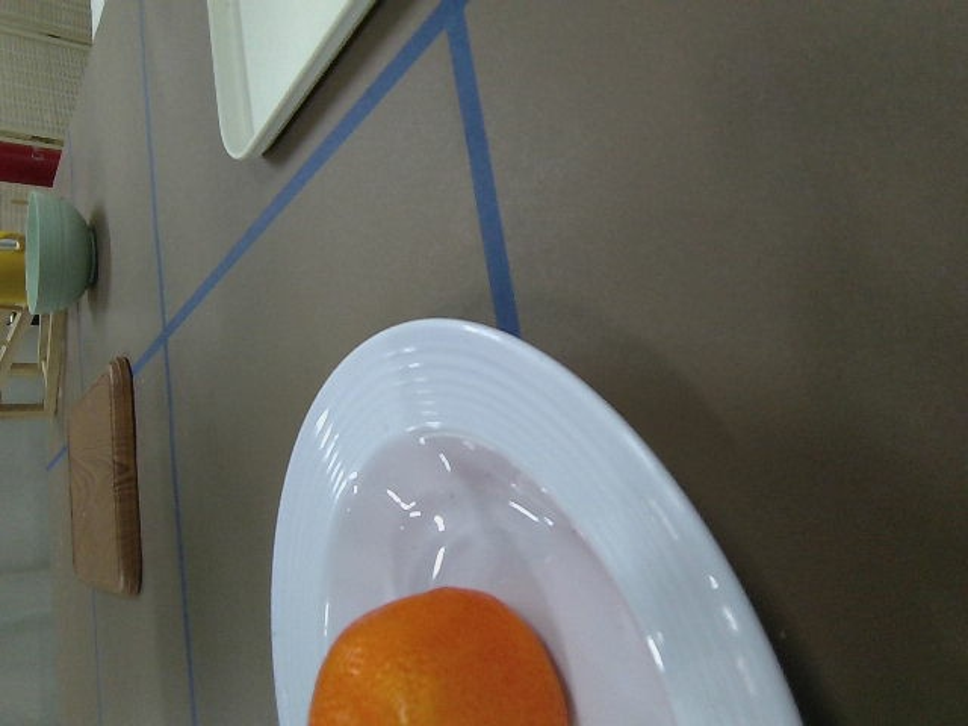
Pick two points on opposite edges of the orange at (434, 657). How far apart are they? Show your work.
Real size ≈ 5.9 cm
Edges: (327, 657), (551, 657)
Size in pixels = 551 − 327 = 224 px
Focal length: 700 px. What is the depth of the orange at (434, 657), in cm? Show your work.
Distance from the camera = focal length × real size / size in pixels = 700 × 5.9 / 224 = 18.4 cm
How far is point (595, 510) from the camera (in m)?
0.14
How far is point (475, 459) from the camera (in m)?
0.19
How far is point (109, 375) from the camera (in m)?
0.66
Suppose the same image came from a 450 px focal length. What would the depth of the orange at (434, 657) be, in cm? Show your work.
Distance from the camera = focal length × real size / size in pixels = 450 × 5.9 / 224 = 11.9 cm
